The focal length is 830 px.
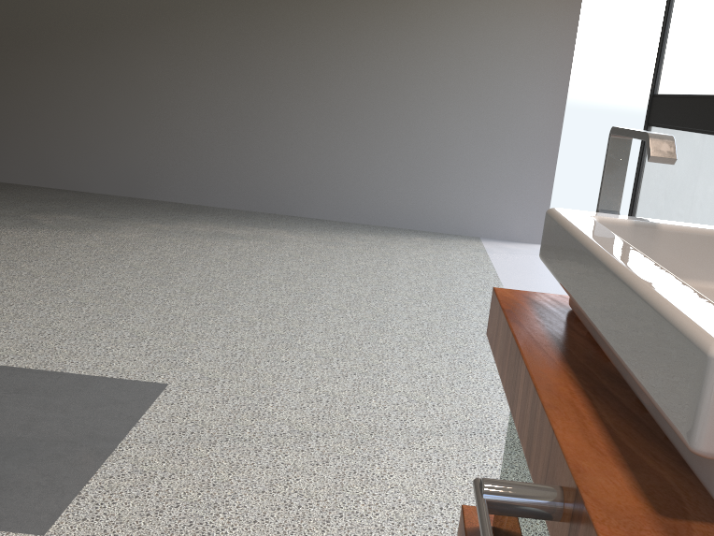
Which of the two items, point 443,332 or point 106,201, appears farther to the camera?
point 106,201

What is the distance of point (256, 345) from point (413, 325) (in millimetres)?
811

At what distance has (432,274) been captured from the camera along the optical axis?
4.78 m

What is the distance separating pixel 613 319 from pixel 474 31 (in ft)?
17.8

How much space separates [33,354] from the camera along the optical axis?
9.40 ft

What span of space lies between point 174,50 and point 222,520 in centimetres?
481

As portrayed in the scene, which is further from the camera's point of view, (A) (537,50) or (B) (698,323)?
(A) (537,50)

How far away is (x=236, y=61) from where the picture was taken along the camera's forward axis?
6092 mm

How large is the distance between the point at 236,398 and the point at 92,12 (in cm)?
437

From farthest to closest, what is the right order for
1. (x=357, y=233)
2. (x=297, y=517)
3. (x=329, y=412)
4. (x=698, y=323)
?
(x=357, y=233)
(x=329, y=412)
(x=297, y=517)
(x=698, y=323)

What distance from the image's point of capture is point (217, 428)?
2.41 metres

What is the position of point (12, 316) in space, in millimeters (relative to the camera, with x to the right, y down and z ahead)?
(-1317, 187, 3250)

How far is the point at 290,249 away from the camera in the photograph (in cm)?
506

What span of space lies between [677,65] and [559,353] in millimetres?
3658

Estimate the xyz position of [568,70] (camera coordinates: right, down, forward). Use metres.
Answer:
(1.53, -1.43, 5.95)

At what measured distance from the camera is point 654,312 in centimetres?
71

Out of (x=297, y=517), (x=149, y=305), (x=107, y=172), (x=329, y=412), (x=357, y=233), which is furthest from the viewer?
(x=107, y=172)

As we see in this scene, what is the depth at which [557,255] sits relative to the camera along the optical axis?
3.82ft

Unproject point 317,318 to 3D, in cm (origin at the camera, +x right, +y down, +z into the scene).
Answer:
(-17, 22, 364)

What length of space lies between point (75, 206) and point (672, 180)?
385cm

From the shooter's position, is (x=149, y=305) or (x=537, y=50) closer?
(x=149, y=305)

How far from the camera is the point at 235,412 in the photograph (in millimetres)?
2547

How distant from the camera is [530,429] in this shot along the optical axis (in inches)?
35.6
